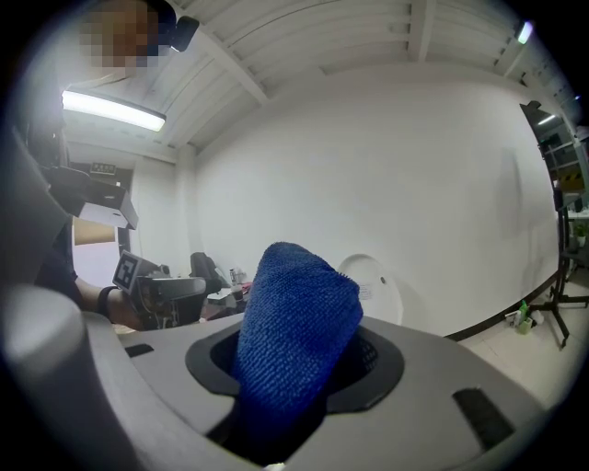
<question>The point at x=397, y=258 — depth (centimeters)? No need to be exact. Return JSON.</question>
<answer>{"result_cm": 82}</answer>
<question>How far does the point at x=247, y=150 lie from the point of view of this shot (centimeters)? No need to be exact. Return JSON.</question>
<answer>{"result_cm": 133}</answer>
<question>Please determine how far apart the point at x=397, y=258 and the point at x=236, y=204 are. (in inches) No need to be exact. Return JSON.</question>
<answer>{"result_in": 59}</answer>
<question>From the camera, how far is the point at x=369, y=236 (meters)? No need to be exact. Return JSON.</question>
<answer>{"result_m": 0.89}</answer>
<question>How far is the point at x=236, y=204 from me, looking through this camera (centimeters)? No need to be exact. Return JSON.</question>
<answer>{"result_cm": 138}</answer>
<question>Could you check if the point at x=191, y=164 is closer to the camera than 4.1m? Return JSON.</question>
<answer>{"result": true}</answer>
